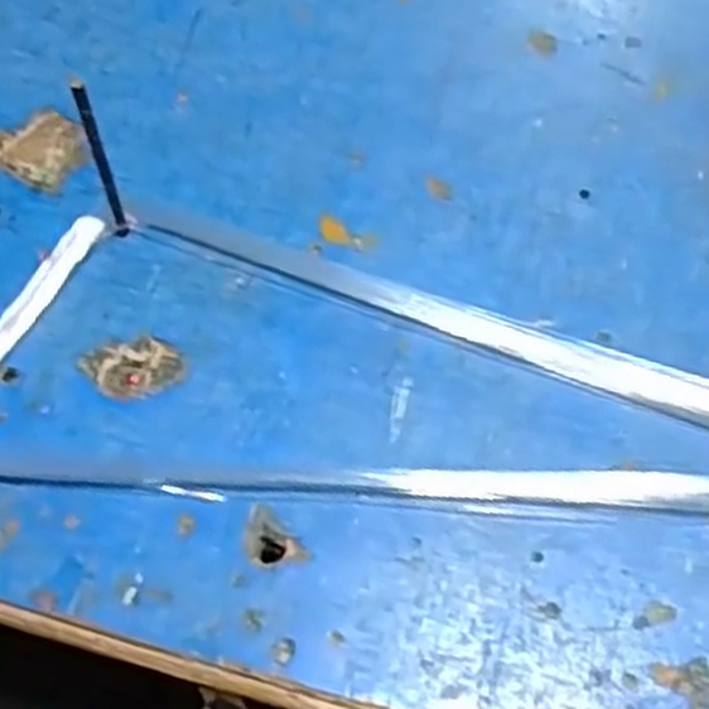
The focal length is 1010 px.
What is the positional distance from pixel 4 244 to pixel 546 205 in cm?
18.5

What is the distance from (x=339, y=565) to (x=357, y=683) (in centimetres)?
3.2

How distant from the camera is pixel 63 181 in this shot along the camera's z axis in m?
0.351

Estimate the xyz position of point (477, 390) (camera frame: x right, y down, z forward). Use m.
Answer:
(0.038, 0.011, 0.318)

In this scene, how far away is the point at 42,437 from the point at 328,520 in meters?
0.091

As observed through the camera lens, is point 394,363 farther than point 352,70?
No

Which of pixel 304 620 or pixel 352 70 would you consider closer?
pixel 304 620

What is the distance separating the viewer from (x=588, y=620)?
29.1cm

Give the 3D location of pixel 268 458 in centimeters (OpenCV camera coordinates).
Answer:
(-2.6, 3.1, 31.0)

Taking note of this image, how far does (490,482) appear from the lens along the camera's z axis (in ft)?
1.005

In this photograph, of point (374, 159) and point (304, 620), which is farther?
point (374, 159)

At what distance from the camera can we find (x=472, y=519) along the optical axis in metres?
0.302

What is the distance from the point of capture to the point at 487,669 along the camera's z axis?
28.6 cm

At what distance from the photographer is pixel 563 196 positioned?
0.347 metres

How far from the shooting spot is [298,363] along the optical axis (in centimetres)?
32.1

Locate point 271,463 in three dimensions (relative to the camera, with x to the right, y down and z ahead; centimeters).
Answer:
(-2.5, 3.3, 30.9)

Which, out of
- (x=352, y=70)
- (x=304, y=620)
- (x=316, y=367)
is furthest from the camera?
(x=352, y=70)

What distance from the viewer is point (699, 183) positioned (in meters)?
0.349

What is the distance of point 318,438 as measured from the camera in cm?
31.3

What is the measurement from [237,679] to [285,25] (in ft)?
0.763

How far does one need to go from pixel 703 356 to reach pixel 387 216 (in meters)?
0.112

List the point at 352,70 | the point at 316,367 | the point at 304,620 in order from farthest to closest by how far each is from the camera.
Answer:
1. the point at 352,70
2. the point at 316,367
3. the point at 304,620

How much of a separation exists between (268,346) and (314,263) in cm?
3.3
